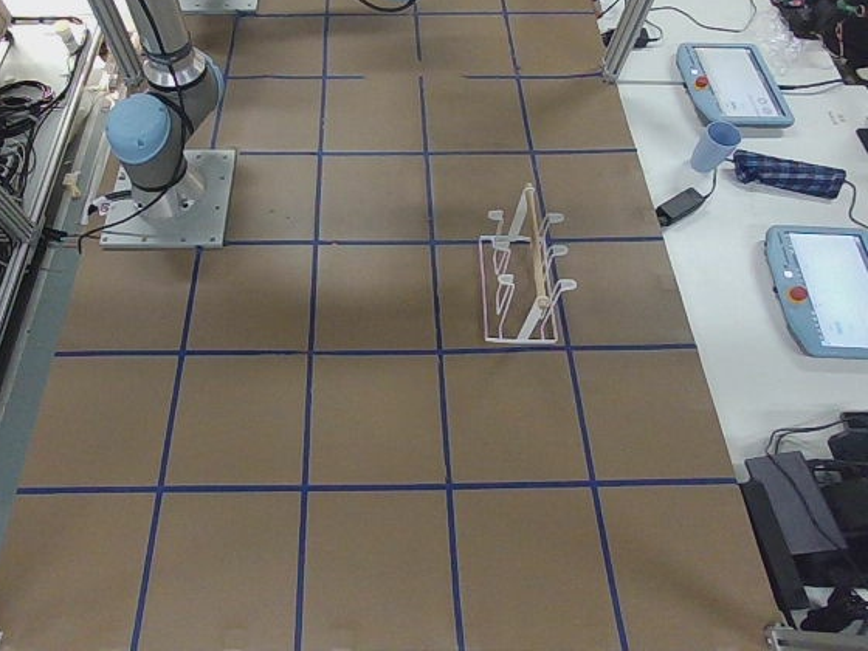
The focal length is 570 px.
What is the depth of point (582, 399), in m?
1.01
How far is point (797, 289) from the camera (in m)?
1.16
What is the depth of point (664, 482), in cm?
94.5
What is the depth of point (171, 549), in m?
0.90
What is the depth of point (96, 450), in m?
0.98
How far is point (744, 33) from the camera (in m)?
1.60
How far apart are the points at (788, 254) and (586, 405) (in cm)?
59.7
